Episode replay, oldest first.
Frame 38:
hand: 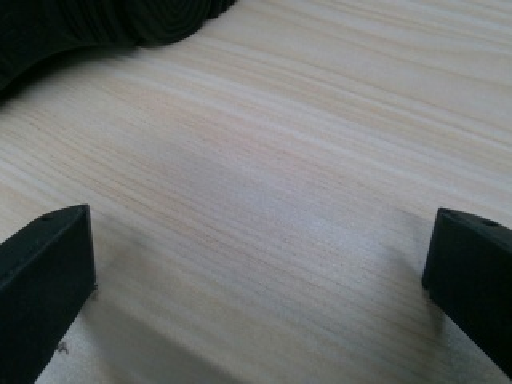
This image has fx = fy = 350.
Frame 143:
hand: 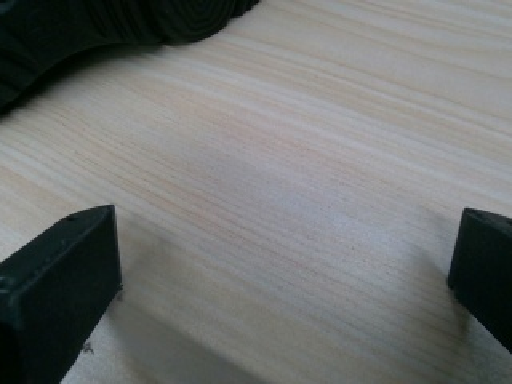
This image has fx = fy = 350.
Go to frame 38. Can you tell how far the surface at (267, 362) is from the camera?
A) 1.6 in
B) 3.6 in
B
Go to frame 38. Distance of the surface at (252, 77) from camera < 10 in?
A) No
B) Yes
B
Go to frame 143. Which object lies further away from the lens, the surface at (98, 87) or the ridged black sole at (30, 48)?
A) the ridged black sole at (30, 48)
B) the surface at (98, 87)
B
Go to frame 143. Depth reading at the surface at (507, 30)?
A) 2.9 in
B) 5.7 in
B
